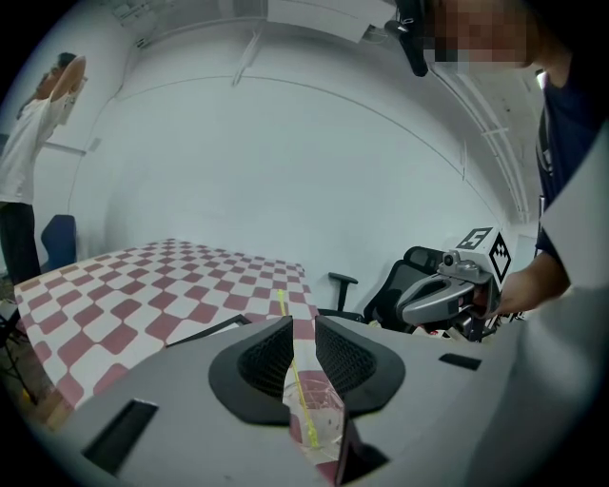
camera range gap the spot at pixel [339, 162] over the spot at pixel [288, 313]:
498 millimeters.
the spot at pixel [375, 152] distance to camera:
954 millimeters.
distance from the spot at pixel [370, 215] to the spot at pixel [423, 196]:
660 millimeters.
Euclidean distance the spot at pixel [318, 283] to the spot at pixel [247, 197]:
801 millimeters.
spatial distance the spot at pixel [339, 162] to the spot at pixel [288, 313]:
999 millimeters.
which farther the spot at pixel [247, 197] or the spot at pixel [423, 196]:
The spot at pixel [423, 196].
